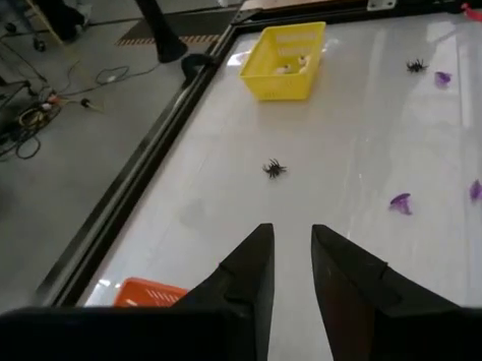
If you stood in front of the camera looking at it, would the small purple trinket at (x=399, y=203) be on your left?
A) no
B) yes
B) yes

If a laser pointer held at the small purple trinket at (x=399, y=203) put its dot on the black spider at (x=275, y=169), in which direction across the image was it shining, right or left?
A) right
B) left
B) left

